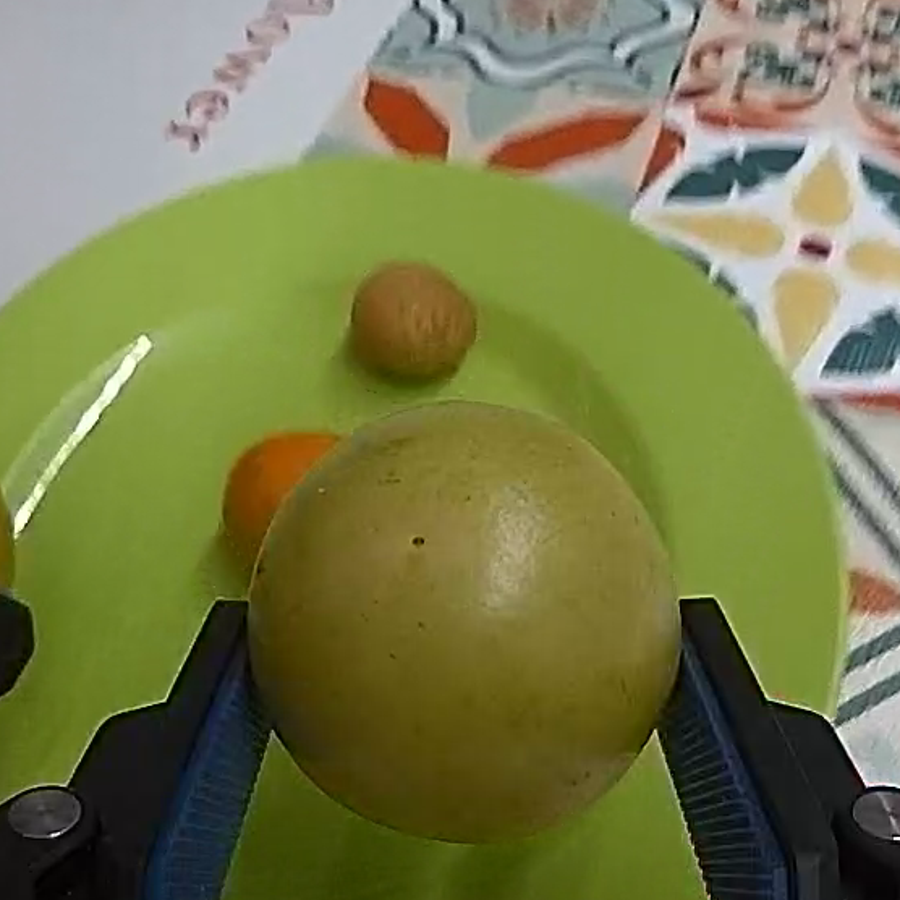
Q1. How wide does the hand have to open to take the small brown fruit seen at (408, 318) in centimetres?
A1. It measures about 2.8 cm.

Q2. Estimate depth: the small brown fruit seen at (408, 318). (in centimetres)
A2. About 22.0 cm from the camera.

